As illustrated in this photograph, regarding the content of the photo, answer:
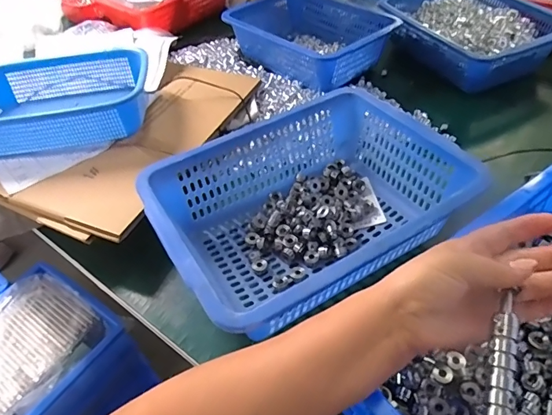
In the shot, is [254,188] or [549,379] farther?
[254,188]

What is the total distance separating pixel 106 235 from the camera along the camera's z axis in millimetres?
548

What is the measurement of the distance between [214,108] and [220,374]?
513mm

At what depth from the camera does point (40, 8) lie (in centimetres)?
107.4

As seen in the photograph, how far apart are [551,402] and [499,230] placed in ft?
0.62

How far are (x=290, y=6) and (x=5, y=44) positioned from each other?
707mm

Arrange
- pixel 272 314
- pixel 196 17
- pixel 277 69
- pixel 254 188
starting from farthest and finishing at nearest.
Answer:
1. pixel 196 17
2. pixel 277 69
3. pixel 254 188
4. pixel 272 314

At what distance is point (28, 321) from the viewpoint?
929 mm

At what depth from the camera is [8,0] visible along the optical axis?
1.03m

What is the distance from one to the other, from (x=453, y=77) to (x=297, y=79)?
293 millimetres

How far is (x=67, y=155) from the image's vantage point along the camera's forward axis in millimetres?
658

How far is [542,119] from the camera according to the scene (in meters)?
0.76

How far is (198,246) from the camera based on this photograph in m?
0.59

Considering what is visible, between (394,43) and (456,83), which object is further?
(394,43)

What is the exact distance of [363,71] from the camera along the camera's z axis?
2.836 feet

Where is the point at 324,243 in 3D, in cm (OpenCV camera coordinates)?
(6.5, 4.8, 57.0)

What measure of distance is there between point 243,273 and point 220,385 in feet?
0.81

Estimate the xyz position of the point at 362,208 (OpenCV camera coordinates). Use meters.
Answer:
(0.124, 0.001, 0.615)

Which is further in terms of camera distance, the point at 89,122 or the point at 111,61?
the point at 111,61

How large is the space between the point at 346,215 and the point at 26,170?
18.92 inches

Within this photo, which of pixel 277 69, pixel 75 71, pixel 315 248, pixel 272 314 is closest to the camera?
pixel 272 314

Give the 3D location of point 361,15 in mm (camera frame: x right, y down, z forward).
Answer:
(203, -455, 1020)

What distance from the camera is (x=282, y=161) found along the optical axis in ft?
2.07
